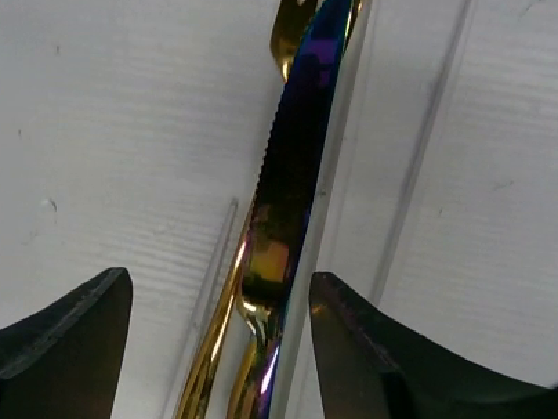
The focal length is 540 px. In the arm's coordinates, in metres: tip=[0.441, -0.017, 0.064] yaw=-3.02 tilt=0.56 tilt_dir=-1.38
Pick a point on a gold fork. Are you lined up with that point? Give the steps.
Gold fork: pixel (289, 36)
Going straight down, the gripper lands at: (227, 231)
Error right in the picture ≈ 0.019 m
Error up in the picture ≈ 0.064 m
Picture right, in the arm's axes = (cos(yaw), sin(yaw)) = (cos(-3.02), sin(-3.02)) = (-0.993, -0.121)
Picture up, in the arm's axes = (-sin(yaw), cos(yaw)) = (0.121, -0.993)
Move = error right · picture right + error up · picture up = 0.019 · (-0.993, -0.121) + 0.064 · (0.121, -0.993) = (-0.011, -0.066) m
Target = tip + move = (0.441, -0.017) + (-0.011, -0.066) = (0.430, -0.083) m
Length of the move = √((-0.011)² + (-0.066)²) = 0.067 m
Lined up (within 0.02 m)? 0.067 ≥ 0.02, so no
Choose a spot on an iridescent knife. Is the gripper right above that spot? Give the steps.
Iridescent knife: pixel (286, 226)
Going straight down, the gripper lands at: (227, 231)
Error right in the picture ≈ 0.021 m
Error up in the picture ≈ 0.005 m
Picture right, in the arm's axes = (cos(yaw), sin(yaw)) = (cos(-3.02), sin(-3.02)) = (-0.993, -0.121)
Picture up, in the arm's axes = (-sin(yaw), cos(yaw)) = (0.121, -0.993)
Move = error right · picture right + error up · picture up = 0.021 · (-0.993, -0.121) + 0.005 · (0.121, -0.993) = (-0.020, -0.008) m
Target = tip + move = (0.441, -0.017) + (-0.020, -0.008) = (0.421, -0.025) m
Length of the move = √((-0.020)² + (-0.008)²) = 0.022 m
Lined up (within 0.02 m)? 0.022 ≥ 0.02, so no
